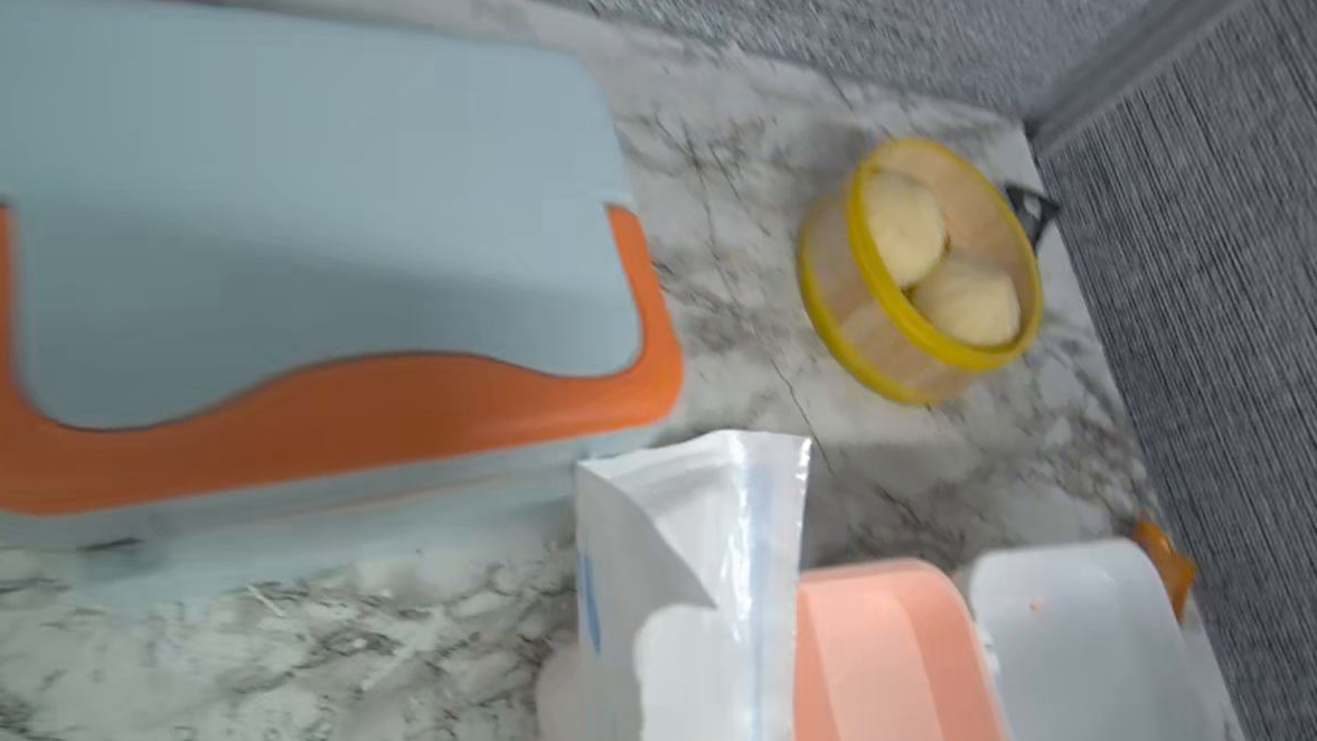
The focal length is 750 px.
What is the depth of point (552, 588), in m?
0.375
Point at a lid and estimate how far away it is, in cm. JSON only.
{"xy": [290, 242], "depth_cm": 21.7}
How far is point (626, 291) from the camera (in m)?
0.261
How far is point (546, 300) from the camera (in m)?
0.247
